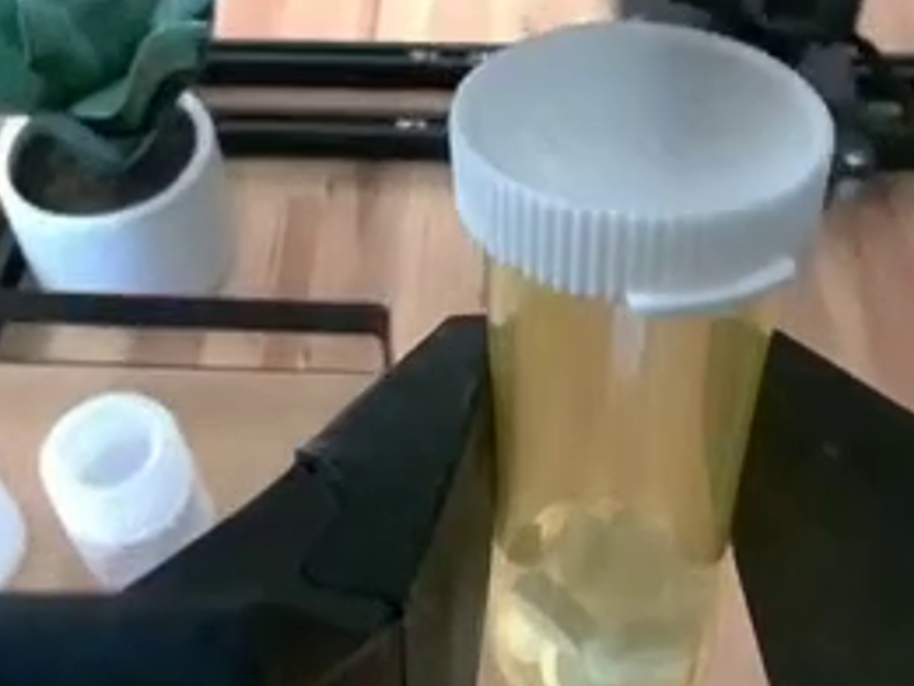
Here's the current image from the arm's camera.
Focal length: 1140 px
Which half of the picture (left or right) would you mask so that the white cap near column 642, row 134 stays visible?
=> left
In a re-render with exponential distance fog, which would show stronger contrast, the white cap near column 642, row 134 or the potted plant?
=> the white cap
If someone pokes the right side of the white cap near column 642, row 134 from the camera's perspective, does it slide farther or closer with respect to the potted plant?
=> closer
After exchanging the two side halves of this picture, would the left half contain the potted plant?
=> no
